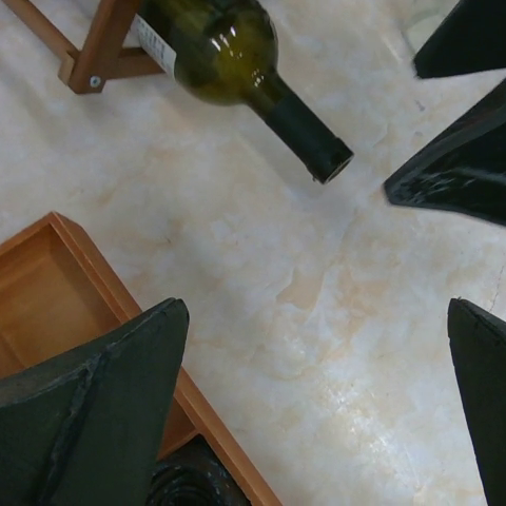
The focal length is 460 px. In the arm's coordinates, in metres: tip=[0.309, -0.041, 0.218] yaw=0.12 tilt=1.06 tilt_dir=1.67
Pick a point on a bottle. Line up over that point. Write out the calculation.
Bottle: pixel (207, 37)
Going straight down, the gripper lands at: (305, 329)
Gap right in the picture ≈ -0.062 m
Gap up in the picture ≈ 0.172 m
Picture right, in the arm's axes = (cos(yaw), sin(yaw)) = (cos(0.12), sin(0.12)) = (0.993, 0.120)
Picture up, in the arm's axes = (-sin(yaw), cos(yaw)) = (-0.120, 0.993)
Move = gap right * picture right + gap up * picture up = -0.062 * (0.993, 0.120) + 0.172 * (-0.120, 0.993) = (-0.082, 0.163) m
Target = tip + move = (0.309, -0.041) + (-0.082, 0.163) = (0.227, 0.122) m
Length of the move = sqrt((-0.082)^2 + 0.163^2) = 0.182 m
Already lined up (within 0.02 m)? 0.182 >= 0.02, so no
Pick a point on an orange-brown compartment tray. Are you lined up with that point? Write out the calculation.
Orange-brown compartment tray: pixel (39, 297)
Going straight down, the gripper lands at: (305, 329)
Gap right in the picture ≈ -0.196 m
Gap up in the picture ≈ 0.022 m
Picture right, in the arm's axes = (cos(yaw), sin(yaw)) = (cos(0.12), sin(0.12)) = (0.993, 0.120)
Picture up, in the arm's axes = (-sin(yaw), cos(yaw)) = (-0.120, 0.993)
Move = gap right * picture right + gap up * picture up = -0.196 * (0.993, 0.120) + 0.022 * (-0.120, 0.993) = (-0.197, -0.002) m
Target = tip + move = (0.309, -0.041) + (-0.197, -0.002) = (0.112, -0.043) m
Length of the move = sqrt((-0.197)^2 + (-0.002)^2) = 0.197 m
Lined up (within 0.02 m)? 0.197 >= 0.02, so no
